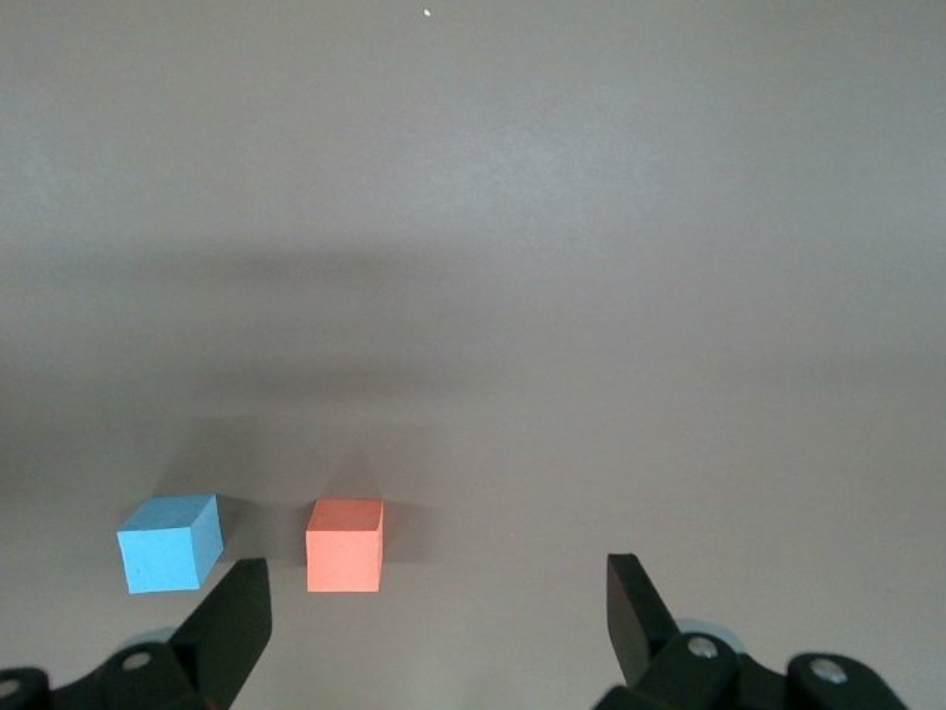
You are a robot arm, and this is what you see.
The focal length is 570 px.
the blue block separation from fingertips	40.4 cm
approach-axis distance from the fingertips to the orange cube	32.0 cm
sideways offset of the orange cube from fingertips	9.9 cm left
